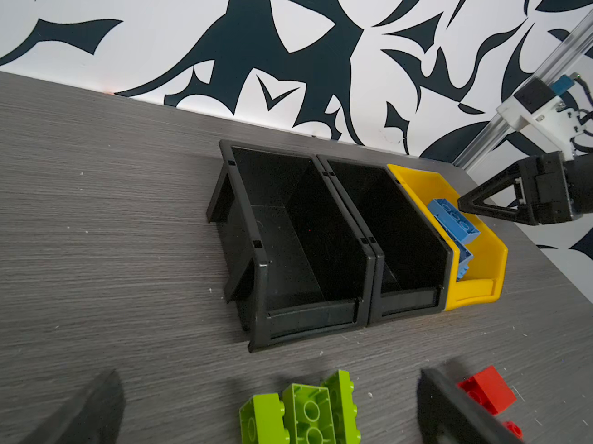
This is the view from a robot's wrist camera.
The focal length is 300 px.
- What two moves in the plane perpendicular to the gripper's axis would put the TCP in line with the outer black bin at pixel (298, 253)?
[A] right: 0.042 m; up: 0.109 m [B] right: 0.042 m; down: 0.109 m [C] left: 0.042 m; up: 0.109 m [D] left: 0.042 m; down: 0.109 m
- B
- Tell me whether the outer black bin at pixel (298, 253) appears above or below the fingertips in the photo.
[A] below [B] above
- B
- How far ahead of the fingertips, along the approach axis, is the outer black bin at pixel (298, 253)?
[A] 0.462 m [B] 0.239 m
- B
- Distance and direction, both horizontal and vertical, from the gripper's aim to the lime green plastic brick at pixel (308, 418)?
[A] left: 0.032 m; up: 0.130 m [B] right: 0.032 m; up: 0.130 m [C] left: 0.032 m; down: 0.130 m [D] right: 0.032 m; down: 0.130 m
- D
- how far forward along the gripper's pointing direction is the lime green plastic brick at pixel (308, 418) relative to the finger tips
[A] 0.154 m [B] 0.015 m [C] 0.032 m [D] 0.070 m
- D
